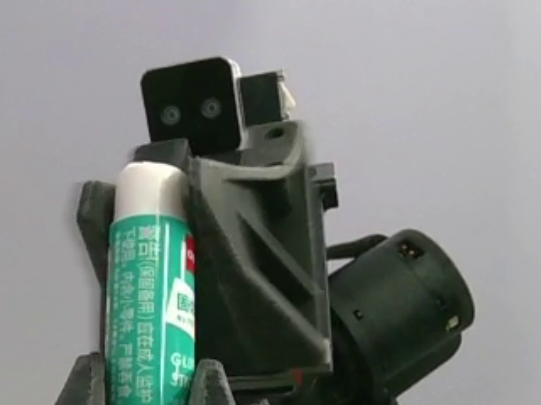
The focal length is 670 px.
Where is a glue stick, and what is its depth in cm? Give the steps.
Position in the image: (153, 250)
Endpoints: (105, 331), (193, 331)
Size in pixels = 193 - 105 = 88 px
Physical size ≈ 1.8 cm
Distance = focal length × physical size / size in pixels = 670 × 1.8 / 88 = 13.7 cm
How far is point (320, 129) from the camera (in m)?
0.73
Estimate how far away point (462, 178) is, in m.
0.73
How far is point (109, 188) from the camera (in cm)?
15.9
